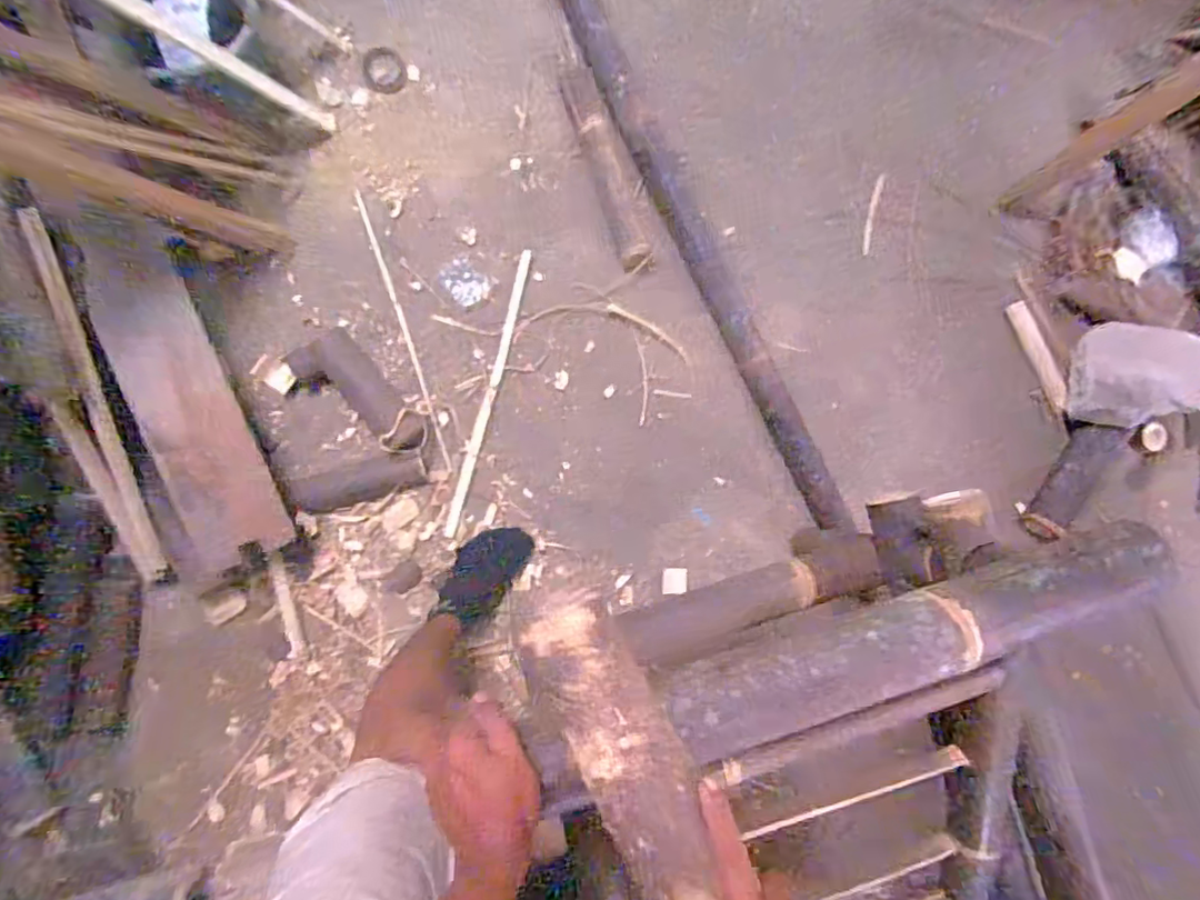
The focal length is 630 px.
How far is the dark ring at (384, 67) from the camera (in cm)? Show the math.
Edge pixels: (384, 46), (384, 94)
Real size ≈ 8.9 cm
Apparent size = 94 - 46 = 48 px
Distance from the camera = focal length · real size / apparent size = 630 · 8.9 / 48 = 116.8 cm
